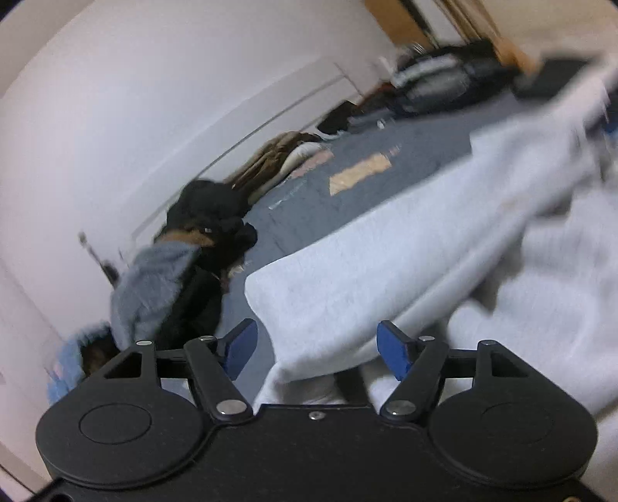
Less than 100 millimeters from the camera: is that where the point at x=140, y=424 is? Yes
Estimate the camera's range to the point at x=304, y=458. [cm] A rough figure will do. Roughly 5 centimeters from the viewpoint.
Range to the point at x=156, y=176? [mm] The camera is 1509 millimeters from the point at x=156, y=176.
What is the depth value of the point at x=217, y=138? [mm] Looks like 1560 millimeters.
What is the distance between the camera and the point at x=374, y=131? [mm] I'd estimate 1118 millimeters.
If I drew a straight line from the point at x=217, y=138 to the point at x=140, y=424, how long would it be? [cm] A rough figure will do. Somewhere around 177 centimeters.
